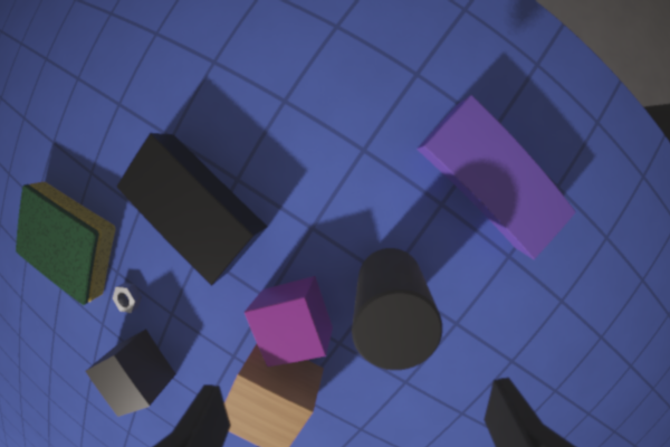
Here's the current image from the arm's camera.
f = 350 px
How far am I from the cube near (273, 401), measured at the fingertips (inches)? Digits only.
4.5

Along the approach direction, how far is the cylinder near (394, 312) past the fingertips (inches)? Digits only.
2.1

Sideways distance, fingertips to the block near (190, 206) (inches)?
3.6 left

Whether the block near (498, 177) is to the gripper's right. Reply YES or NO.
YES

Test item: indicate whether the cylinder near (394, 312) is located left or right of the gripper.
right

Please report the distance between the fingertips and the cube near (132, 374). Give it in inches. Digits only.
7.6

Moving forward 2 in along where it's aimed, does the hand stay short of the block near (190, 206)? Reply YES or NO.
YES

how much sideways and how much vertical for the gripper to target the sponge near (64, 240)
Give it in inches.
8.2 left, 0.9 up

